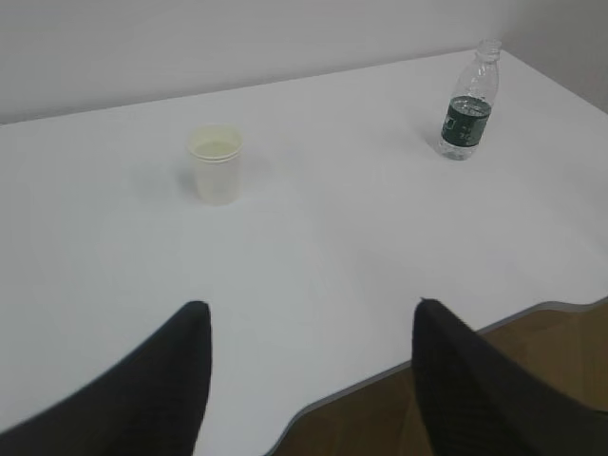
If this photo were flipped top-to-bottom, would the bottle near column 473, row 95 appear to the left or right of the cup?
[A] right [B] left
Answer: [A] right
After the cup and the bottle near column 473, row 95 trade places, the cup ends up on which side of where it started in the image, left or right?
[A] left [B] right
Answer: [B] right
